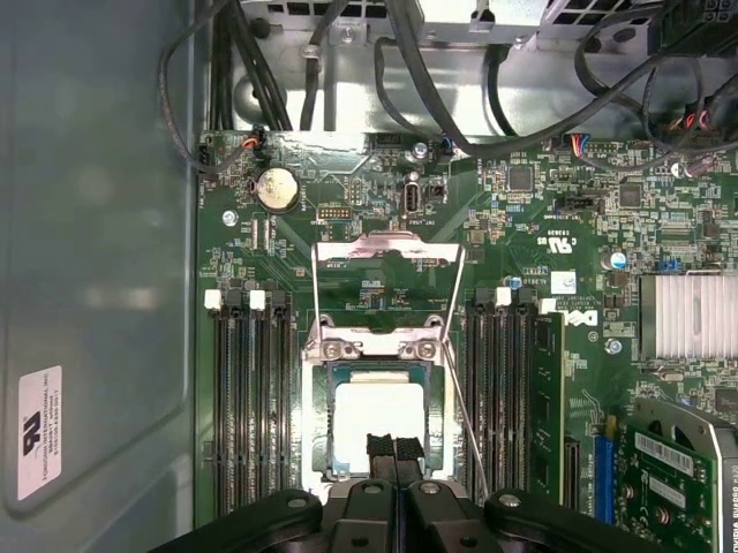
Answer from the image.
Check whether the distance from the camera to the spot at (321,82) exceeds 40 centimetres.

No

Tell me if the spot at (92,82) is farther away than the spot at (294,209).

No

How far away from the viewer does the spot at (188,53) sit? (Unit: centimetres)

About 21.8 centimetres

